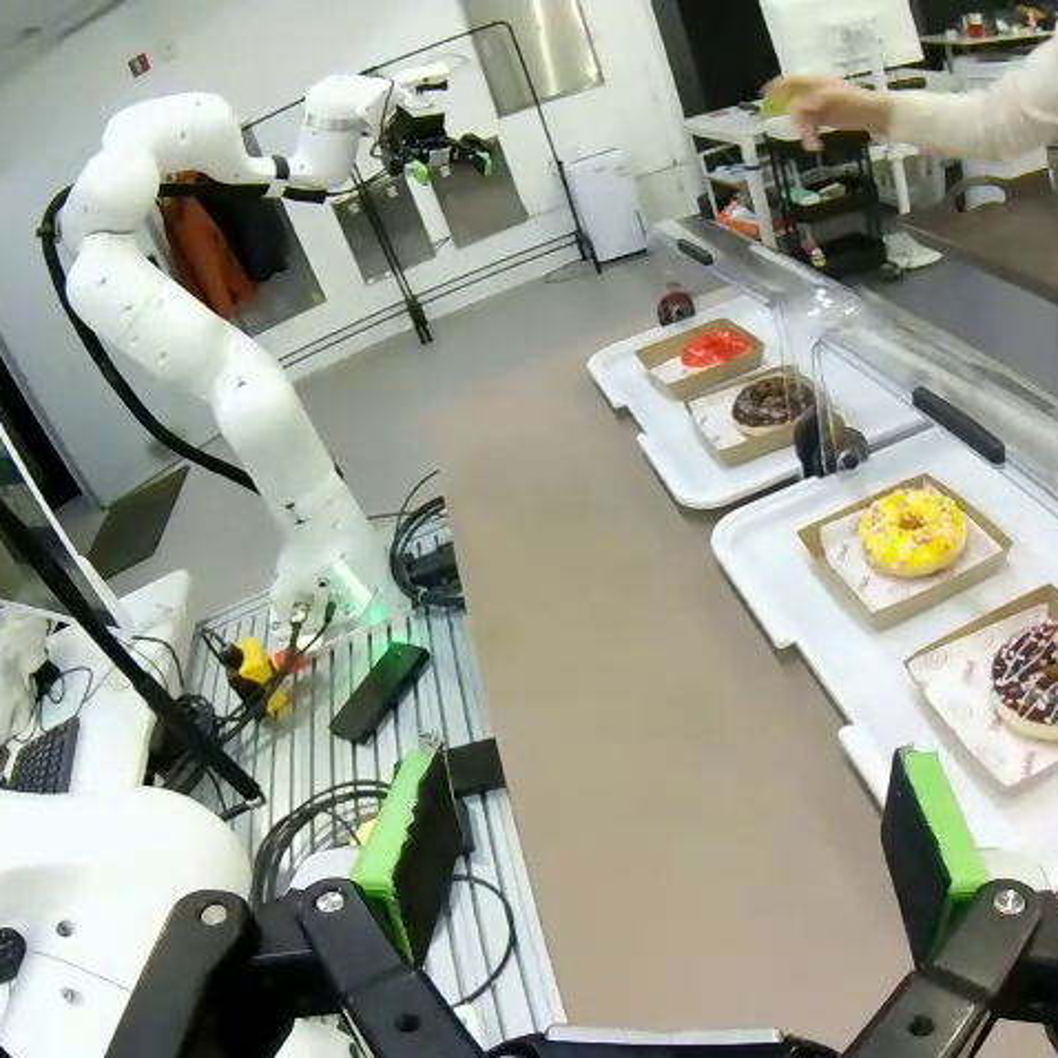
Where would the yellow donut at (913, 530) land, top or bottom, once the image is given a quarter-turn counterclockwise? top
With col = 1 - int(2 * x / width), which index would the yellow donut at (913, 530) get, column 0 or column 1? column 0
